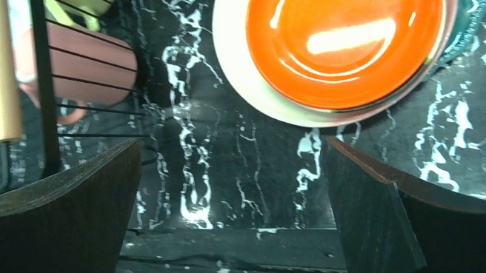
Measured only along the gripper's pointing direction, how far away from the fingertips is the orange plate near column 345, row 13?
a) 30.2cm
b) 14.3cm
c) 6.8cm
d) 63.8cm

b) 14.3cm

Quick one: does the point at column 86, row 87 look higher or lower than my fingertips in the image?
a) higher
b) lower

a) higher

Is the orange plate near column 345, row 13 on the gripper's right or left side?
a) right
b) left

a) right

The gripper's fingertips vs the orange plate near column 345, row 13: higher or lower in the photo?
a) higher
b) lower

b) lower

